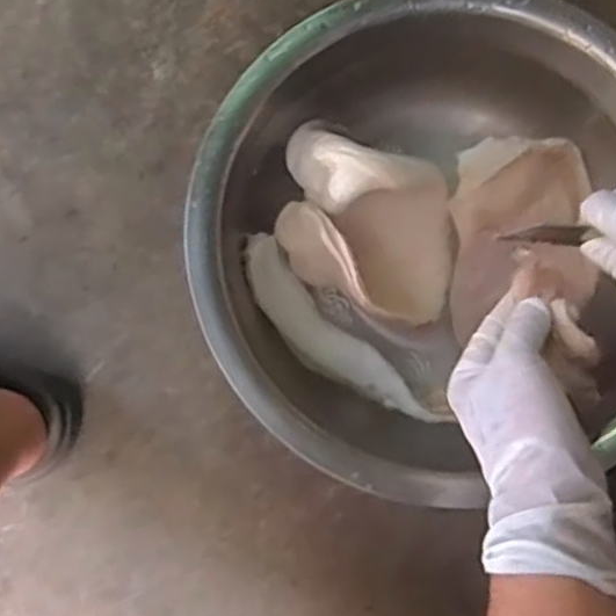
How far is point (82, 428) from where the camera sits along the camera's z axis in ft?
1.863

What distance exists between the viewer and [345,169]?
20.40 inches

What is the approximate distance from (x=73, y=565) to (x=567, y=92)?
0.491 meters

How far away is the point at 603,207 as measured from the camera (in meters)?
0.412

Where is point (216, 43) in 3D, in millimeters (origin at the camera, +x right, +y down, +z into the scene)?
(-75, -216, 615)

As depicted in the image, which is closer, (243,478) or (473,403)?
(473,403)

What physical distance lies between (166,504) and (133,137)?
282mm

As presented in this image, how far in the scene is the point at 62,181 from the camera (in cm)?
59.7

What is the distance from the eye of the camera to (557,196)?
0.552 metres

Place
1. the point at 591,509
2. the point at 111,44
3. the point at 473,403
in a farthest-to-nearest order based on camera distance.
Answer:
1. the point at 111,44
2. the point at 473,403
3. the point at 591,509

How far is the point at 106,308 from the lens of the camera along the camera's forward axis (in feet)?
1.909

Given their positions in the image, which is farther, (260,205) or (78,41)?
(78,41)

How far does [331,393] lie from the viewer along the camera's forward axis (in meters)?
0.538

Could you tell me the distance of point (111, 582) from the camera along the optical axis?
0.553 m

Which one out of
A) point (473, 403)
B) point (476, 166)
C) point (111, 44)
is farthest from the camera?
point (111, 44)

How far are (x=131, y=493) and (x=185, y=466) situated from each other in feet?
0.138

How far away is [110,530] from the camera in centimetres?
55.8

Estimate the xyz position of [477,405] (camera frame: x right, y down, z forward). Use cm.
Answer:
(8.8, 5.1, 40.1)

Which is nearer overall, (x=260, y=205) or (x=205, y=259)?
(x=205, y=259)

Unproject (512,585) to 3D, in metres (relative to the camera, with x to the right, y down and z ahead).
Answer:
(0.090, 0.122, 0.341)

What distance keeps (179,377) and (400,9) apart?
1.006ft

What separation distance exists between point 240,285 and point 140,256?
108 millimetres

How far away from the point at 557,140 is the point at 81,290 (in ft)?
1.212
